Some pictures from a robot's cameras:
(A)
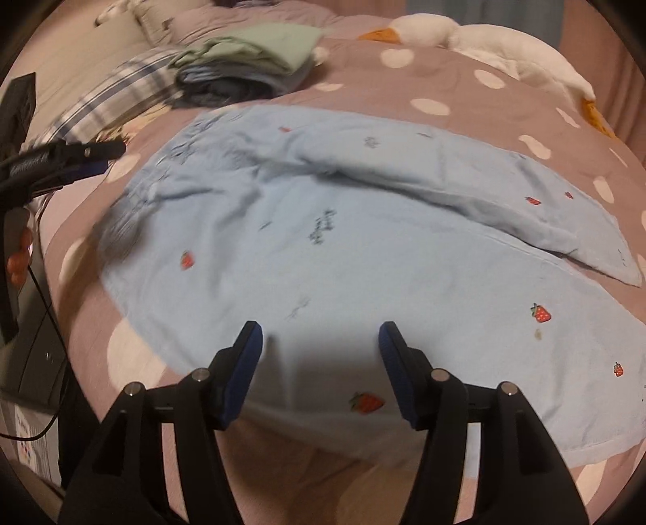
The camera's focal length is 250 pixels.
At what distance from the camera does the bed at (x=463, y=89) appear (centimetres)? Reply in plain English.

31.6 cm from the camera.

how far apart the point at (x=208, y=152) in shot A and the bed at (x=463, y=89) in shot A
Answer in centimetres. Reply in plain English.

Roughly 44.3 cm in a straight line.

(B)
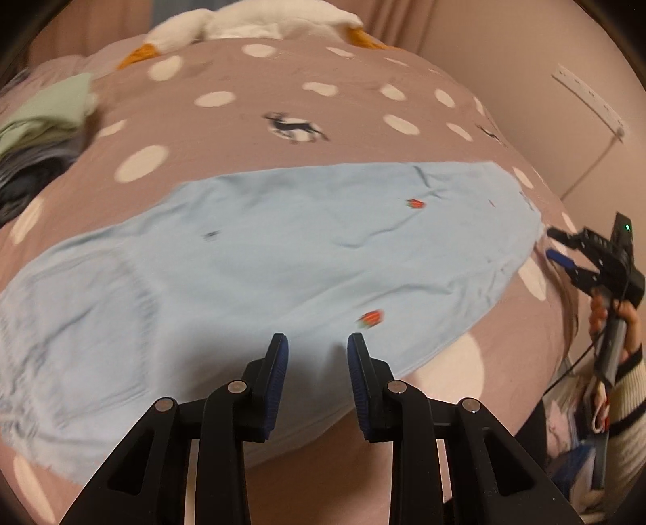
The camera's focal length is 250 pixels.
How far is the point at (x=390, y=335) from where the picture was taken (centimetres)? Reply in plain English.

Depth: 15.8 cm.

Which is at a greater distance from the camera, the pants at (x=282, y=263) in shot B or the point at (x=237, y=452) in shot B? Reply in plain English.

The pants at (x=282, y=263) in shot B, by depth.

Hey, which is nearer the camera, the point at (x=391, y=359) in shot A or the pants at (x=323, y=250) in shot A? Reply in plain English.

The point at (x=391, y=359) in shot A is nearer.

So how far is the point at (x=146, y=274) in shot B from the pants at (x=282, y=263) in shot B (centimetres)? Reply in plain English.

Somewhere around 9.4 cm.

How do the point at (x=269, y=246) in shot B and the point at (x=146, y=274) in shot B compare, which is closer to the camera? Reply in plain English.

The point at (x=146, y=274) in shot B is the nearer one.

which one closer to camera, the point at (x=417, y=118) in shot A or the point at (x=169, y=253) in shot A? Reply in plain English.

That's the point at (x=169, y=253) in shot A.

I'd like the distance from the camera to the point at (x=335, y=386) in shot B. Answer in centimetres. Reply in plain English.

13.3 cm, roughly.

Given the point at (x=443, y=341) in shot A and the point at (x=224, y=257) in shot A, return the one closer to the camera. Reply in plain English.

That's the point at (x=443, y=341) in shot A.

